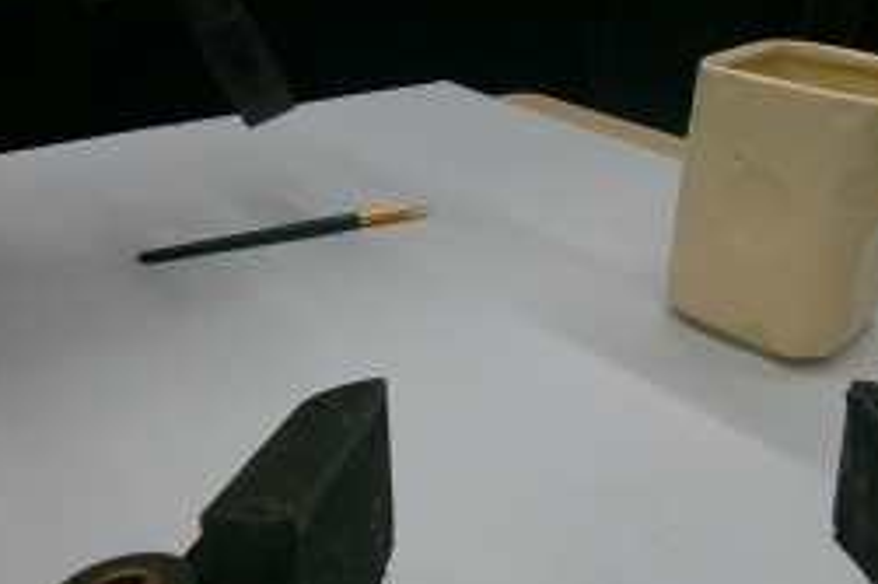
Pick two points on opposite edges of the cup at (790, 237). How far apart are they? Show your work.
Actual span ≈ 13.4 cm
Edges: (766, 349), (833, 45)
Span in pixels = √((833 - 766)² + (349 - 45)²) = 311 px
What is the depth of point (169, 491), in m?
0.24
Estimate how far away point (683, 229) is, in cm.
31.8
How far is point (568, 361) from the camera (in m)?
0.31
